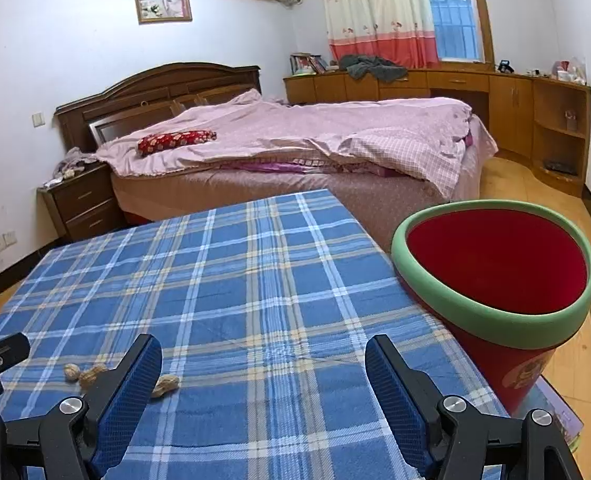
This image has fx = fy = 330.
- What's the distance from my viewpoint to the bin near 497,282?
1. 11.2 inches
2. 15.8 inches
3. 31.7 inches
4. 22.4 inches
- 2
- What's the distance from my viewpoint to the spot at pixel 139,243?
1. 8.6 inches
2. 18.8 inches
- 2
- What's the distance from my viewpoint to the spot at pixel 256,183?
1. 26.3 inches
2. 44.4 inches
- 2
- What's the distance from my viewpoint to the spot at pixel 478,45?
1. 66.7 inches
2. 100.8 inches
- 2
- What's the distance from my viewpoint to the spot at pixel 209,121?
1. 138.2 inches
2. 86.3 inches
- 2
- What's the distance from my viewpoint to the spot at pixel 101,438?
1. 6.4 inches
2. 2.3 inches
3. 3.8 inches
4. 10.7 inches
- 2
